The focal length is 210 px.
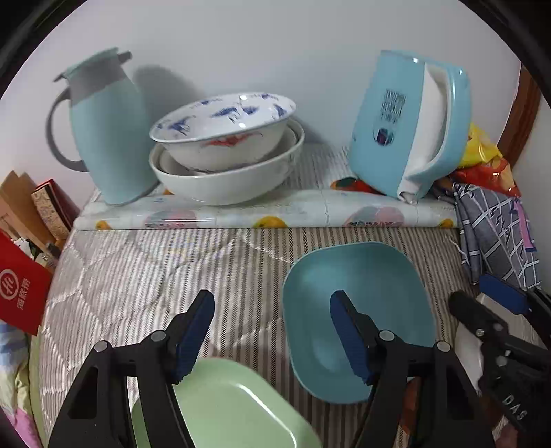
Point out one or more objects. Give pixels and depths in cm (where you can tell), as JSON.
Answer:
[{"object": "grey-and-white striped quilt", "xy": [138, 272], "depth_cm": 21.7}, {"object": "pale green plate", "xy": [224, 407], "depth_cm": 13.3}, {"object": "top white bowl", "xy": [220, 131]}, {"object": "teal bowl", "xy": [385, 293], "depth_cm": 19.2}]

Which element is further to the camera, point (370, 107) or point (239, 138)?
point (370, 107)

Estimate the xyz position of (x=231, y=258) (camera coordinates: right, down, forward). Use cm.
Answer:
(-4.4, 2.0, 22.7)

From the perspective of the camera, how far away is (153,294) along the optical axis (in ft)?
0.666

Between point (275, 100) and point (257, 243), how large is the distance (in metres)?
0.200

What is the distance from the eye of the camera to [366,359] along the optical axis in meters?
0.066

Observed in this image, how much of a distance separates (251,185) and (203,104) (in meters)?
0.189

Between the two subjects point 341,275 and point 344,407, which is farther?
point 341,275

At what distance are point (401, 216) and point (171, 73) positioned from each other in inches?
15.80

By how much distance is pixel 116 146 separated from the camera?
0.684 ft

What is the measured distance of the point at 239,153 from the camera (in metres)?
0.192

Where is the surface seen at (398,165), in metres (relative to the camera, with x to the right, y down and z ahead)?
(0.157, -0.092, 0.219)

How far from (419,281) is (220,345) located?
203 mm

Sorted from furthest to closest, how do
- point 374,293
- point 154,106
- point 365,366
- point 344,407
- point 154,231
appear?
point 154,106
point 154,231
point 374,293
point 344,407
point 365,366

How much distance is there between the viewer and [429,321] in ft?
0.492

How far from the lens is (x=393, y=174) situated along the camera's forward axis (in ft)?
0.761

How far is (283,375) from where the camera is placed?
160 millimetres

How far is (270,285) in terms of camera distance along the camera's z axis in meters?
0.209
